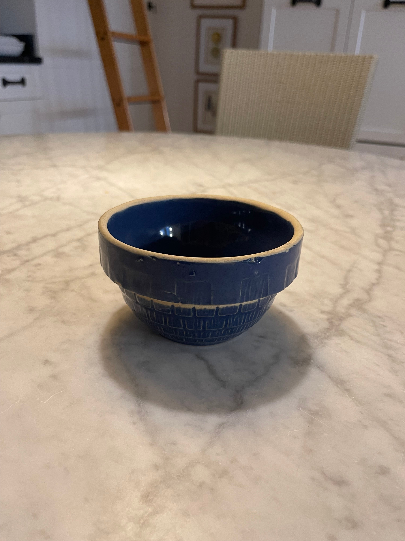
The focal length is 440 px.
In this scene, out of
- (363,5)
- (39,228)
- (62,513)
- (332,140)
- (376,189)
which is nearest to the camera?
(62,513)

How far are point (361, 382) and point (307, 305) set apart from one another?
0.12m

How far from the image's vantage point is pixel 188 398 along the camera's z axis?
0.96 feet

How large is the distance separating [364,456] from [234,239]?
0.73ft

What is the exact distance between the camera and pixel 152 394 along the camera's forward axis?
29 centimetres

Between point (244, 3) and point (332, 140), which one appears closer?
point (332, 140)

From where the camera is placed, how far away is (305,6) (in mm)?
2402

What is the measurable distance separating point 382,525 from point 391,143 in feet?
8.88

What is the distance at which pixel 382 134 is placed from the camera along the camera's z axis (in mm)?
2561

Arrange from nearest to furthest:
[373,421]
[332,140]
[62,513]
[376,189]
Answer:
[62,513]
[373,421]
[376,189]
[332,140]

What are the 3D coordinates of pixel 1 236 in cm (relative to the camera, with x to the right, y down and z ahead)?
(-25, -4, 55)

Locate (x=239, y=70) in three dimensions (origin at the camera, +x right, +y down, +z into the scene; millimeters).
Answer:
(122, -652, 1429)

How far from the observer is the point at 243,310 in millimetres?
301

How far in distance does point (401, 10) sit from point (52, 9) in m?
1.91

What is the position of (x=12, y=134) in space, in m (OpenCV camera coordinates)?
(-0.49, -0.35, 1.12)

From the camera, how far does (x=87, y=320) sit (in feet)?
1.25

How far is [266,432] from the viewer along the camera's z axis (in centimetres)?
27

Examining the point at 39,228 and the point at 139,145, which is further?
the point at 139,145

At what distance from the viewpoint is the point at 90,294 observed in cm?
43

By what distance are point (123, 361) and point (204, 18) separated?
350 cm

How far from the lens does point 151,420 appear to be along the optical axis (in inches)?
10.7

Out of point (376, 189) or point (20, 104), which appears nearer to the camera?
point (376, 189)

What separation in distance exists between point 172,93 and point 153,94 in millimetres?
1057
